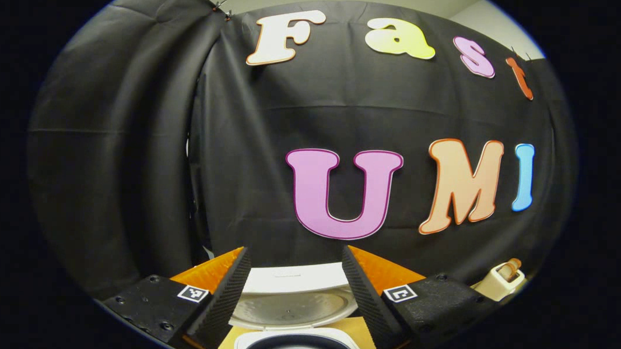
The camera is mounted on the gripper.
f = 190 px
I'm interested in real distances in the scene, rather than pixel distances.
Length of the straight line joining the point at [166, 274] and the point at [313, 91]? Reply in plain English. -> It's about 71.7 cm.
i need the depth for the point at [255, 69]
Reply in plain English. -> 50.5 cm, roughly.
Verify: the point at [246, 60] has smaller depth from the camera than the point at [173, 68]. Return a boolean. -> False
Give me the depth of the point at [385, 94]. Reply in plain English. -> Maybe 42.8 cm.
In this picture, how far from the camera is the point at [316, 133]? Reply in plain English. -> Estimated at 48.0 cm.
